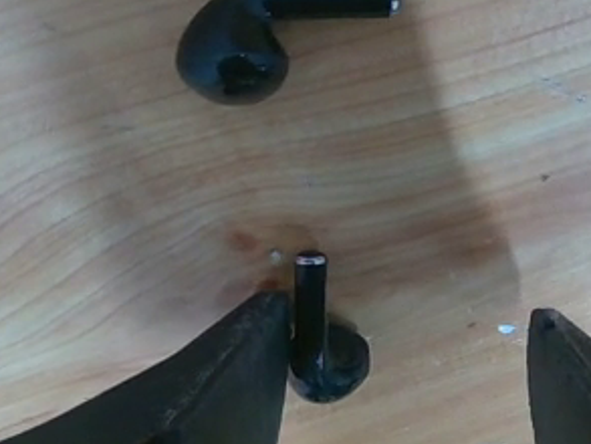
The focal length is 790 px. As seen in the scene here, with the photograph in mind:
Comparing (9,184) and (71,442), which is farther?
(9,184)

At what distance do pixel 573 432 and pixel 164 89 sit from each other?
7.8 centimetres

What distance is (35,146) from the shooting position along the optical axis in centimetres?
13.0

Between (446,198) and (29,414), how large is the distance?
0.315 feet

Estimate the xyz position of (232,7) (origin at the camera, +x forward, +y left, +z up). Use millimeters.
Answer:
(110, 8, 29)

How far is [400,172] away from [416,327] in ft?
0.126

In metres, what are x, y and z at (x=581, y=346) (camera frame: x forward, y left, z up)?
(0.111, -0.042, -0.018)

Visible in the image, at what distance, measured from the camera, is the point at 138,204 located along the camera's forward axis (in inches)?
5.40

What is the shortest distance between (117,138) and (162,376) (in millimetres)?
43

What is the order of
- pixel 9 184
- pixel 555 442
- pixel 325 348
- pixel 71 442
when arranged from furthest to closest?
pixel 325 348 → pixel 9 184 → pixel 555 442 → pixel 71 442

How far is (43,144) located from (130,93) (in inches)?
0.66

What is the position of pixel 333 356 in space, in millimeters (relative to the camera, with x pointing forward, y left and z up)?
(156, -8, -26)

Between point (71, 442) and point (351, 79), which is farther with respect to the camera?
point (351, 79)

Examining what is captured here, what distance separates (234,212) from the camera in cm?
13.9

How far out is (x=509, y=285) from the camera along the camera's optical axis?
0.497 feet

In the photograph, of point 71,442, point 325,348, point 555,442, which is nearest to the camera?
point 71,442

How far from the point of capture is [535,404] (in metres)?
0.129

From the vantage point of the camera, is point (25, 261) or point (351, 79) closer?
point (351, 79)

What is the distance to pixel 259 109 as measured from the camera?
126 millimetres

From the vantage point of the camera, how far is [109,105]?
0.126 m

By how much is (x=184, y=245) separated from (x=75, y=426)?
0.058 m

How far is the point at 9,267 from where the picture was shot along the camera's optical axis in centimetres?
14.5

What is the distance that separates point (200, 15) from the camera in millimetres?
111
